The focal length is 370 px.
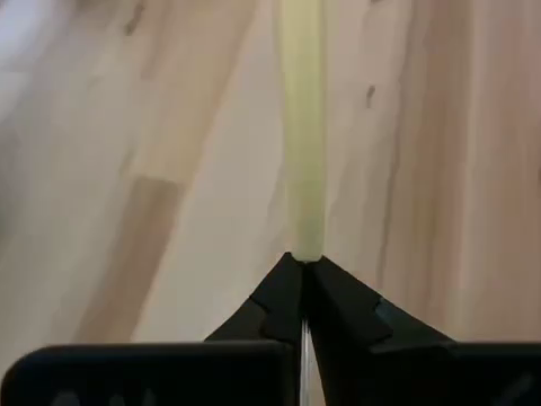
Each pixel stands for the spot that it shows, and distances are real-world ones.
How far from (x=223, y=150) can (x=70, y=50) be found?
5.42 inches

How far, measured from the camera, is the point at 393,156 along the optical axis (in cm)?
18.0

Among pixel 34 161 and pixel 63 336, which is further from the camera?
pixel 34 161

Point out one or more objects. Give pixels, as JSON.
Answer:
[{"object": "pale handle", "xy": [300, 244]}]

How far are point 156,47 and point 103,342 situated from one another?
0.572 ft

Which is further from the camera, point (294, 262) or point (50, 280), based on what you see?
point (50, 280)

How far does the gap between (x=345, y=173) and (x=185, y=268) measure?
89 mm

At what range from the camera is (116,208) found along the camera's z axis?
0.186 meters

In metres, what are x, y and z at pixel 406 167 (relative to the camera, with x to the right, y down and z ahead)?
(0.066, -0.017, 0.176)

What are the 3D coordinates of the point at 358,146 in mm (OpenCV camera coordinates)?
(45, -29, 184)

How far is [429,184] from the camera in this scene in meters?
0.171

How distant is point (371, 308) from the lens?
2.78 inches

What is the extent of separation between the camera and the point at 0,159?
0.682 ft

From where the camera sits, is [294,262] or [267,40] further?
[267,40]

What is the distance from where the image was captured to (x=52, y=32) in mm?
249

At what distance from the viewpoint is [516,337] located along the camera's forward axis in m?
0.141

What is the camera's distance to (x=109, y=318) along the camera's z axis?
0.534 feet

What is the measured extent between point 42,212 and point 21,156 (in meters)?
0.042
